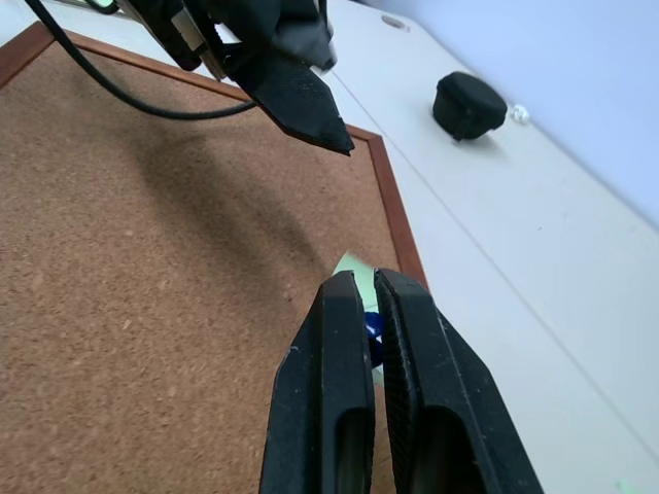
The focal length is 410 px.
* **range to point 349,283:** 8.6 cm
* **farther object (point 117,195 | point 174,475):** point 117,195
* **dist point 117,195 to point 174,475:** 14.4 cm
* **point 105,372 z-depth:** 15.3 cm
